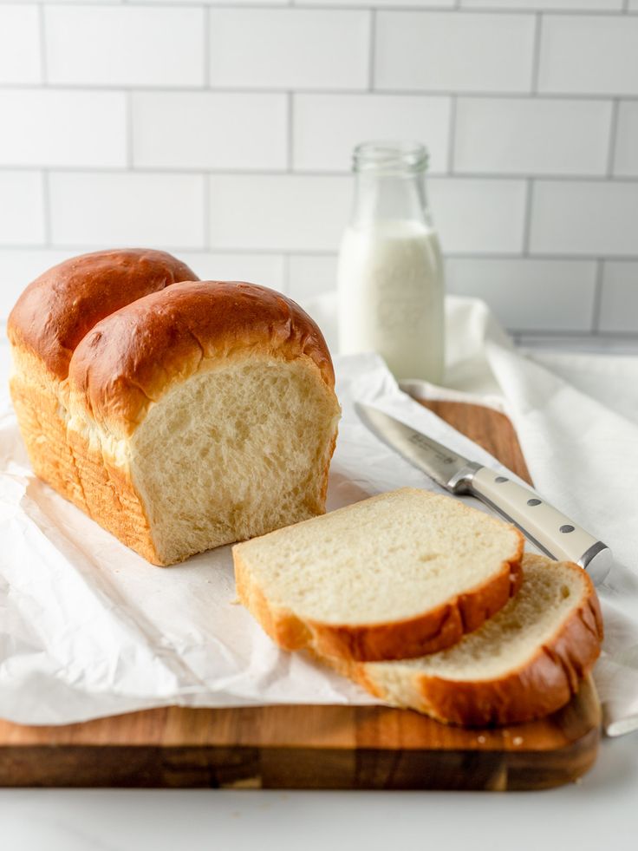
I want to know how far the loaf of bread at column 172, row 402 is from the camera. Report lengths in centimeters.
Around 74.3 centimeters.
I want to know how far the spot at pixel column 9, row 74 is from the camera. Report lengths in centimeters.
Around 107.4 centimeters.
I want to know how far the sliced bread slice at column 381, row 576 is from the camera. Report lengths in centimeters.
Around 69.3 centimeters.
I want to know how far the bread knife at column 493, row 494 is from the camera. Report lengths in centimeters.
Around 80.6 centimeters.
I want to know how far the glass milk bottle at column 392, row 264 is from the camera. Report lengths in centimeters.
Around 98.9 centimeters.
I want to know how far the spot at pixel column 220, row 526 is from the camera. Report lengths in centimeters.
Around 78.3 centimeters.
